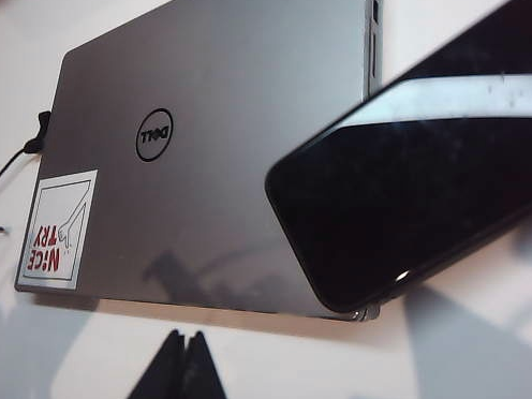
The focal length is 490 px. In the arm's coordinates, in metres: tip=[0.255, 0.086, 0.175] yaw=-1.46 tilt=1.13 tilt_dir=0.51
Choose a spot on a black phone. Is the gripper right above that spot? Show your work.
Black phone: at (458, 148)
Where the gripper would land: (444, 380)
Error right in the image ≈ 0.027 m
Error up in the image ≈ 0.087 m
Image right, in the arm's axes = (cos(yaw), sin(yaw)) = (cos(-1.46), sin(-1.46)) = (0.111, -0.994)
Image up, in the arm's axes = (-sin(yaw), cos(yaw)) = (0.994, 0.111)
Move = error right * image right + error up * image up = 0.027 * (0.111, -0.994) + 0.087 * (0.994, 0.111) = (0.089, -0.017) m
New position = tip + move = (0.255, 0.086) + (0.089, -0.017) = (0.344, 0.069) m
Distance to move = sqrt(0.089^2 + (-0.017)^2) = 0.091 m
Lined up (within 0.02 m)? 0.091 >= 0.02, so no
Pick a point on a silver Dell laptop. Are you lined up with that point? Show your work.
Silver Dell laptop: at (177, 109)
Where the gripper would land: (444, 380)
Error right in the image ≈ -0.147 m
Error up in the image ≈ 0.170 m
Image right, in the arm's axes = (cos(yaw), sin(yaw)) = (cos(-1.46), sin(-1.46)) = (0.111, -0.994)
Image up, in the arm's axes = (-sin(yaw), cos(yaw)) = (0.994, 0.111)
Move = error right * image right + error up * image up = -0.147 * (0.111, -0.994) + 0.170 * (0.994, 0.111) = (0.153, 0.165) m
New position = tip + move = (0.255, 0.086) + (0.153, 0.165) = (0.408, 0.251) m
Distance to move = sqrt(0.153^2 + 0.165^2) = 0.225 m
Lined up (within 0.02 m)? 0.225 >= 0.02, so no
